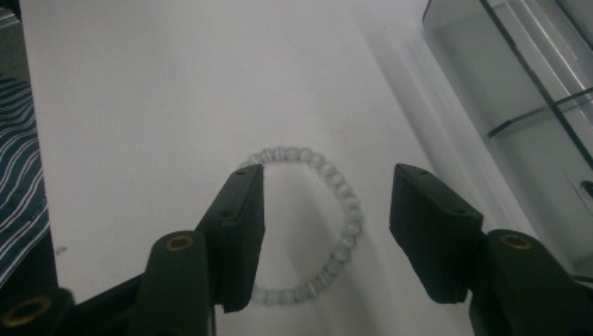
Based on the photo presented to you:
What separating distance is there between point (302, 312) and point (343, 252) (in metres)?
0.03

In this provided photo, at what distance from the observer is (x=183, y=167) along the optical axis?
0.14 m

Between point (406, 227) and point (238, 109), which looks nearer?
point (406, 227)

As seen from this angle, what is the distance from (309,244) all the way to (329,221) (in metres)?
0.01

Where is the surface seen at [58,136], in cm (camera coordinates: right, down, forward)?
(-11.7, -1.5, 14.8)

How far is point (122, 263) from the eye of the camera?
0.13 m

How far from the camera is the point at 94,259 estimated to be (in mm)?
132

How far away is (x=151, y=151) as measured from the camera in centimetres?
14.3

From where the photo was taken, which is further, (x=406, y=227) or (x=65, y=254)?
(x=65, y=254)

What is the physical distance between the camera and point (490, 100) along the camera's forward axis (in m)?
0.12

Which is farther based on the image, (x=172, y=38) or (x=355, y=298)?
(x=172, y=38)

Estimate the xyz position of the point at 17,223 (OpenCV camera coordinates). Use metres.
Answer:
(-0.176, 0.035, 0.191)

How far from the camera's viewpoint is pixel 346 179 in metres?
0.13

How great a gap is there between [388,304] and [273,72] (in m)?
0.12

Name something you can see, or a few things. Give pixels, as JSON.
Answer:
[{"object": "bracelet", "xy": [348, 210]}]

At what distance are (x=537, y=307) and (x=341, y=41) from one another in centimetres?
13.6

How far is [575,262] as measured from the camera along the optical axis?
0.11 m

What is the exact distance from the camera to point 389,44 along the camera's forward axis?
15.0 centimetres
